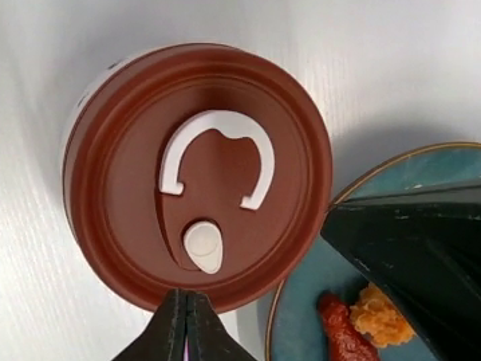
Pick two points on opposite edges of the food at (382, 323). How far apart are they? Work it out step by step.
Real size ≈ 3.6 cm
Edge pixels: (358, 300), (403, 344)
Size in the image = √((403 − 358)² + (344 − 300)²) = 63 px
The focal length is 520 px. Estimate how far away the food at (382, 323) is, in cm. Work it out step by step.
Depth = focal length × real size ÷ size in the image = 520 × 3.6 ÷ 63 = 29.7 cm
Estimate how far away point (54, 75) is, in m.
0.238
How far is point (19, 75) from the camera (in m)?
0.234
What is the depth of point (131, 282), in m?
0.217
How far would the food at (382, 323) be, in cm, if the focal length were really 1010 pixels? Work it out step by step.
Depth = focal length × real size ÷ size in the image = 1010 × 3.6 ÷ 63 = 57.7 cm
